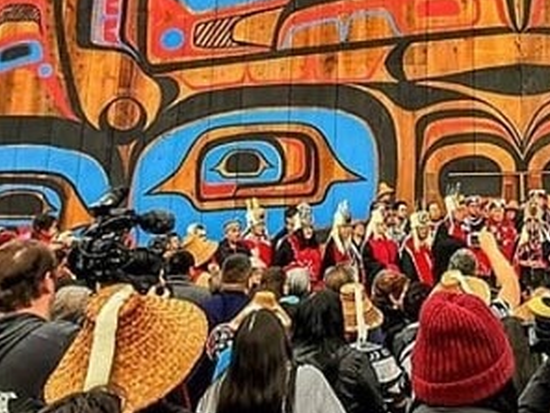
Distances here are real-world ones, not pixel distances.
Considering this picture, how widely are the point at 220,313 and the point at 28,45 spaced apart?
1352 centimetres

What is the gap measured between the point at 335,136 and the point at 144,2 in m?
4.56

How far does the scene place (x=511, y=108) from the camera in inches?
588

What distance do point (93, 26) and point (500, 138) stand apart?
7.81m

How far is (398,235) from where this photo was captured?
12.5 m

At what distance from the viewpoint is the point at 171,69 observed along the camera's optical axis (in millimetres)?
17063

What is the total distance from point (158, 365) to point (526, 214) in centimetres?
1044

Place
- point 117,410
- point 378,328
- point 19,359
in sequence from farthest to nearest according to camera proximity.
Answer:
point 378,328 → point 19,359 → point 117,410

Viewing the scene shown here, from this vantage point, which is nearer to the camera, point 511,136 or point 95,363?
point 95,363

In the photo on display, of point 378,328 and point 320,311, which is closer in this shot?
point 320,311

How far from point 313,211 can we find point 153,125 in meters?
3.40

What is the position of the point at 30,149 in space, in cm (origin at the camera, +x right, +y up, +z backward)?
(-414, 106, -1760)

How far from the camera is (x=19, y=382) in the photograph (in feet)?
11.2

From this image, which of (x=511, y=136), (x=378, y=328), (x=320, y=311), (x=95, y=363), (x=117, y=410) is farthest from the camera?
(x=511, y=136)

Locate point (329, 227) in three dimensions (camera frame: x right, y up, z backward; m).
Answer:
(0.92, -0.34, -15.08)

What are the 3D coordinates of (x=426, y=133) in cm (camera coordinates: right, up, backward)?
(255, 124, -1533)

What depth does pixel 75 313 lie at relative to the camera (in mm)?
3923

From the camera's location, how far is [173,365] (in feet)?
9.32

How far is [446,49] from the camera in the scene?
15.5 meters

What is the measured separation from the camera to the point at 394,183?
602 inches

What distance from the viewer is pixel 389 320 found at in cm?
680

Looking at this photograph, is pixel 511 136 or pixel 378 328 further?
pixel 511 136

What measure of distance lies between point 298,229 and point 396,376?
27.9ft
